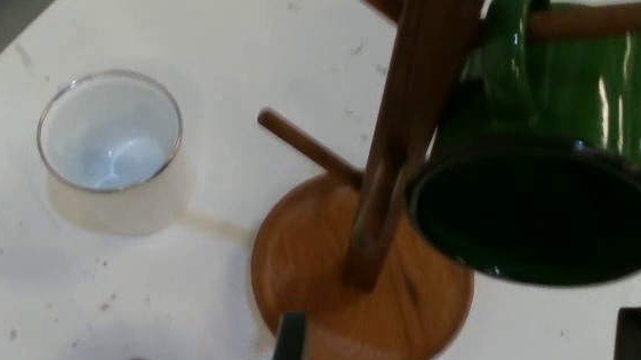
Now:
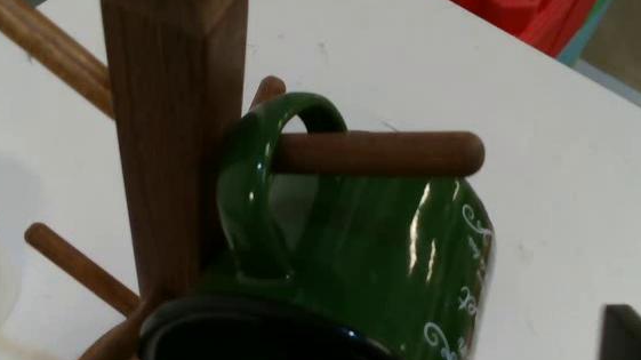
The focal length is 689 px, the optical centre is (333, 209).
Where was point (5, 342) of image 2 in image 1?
[193, 217]
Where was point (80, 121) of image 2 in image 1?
[209, 21]
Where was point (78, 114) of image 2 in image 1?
[205, 15]
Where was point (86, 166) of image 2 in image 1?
[223, 61]
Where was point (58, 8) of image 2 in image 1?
out of view
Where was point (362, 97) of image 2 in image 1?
out of view
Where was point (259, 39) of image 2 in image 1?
out of view
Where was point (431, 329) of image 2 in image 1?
out of view
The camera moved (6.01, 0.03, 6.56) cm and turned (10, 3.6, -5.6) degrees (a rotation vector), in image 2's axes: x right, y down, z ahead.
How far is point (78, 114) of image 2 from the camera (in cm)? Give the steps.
Match in image 1: (205, 15)
Lens distortion: small
Without the rotation = (205, 15) rotated by (-10, -3.6, 5.6) degrees = (178, 125)
Parallax in x = 178 − 78 = 100 px
Pixels from centre = 178 − 333 = -155 px
Depth = (focal length × move right − pixels from centre × move ahead) / parallax = (689 × 6.01 − (-155) × 6.56) / 100 = (4140.89 − (-1016.8)) / 100 = 5157.69 / 100 = 51.6 cm
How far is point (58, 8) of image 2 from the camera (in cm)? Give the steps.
Match in image 1: out of view, so can't triangulate
Depth ≈ 58.4 cm
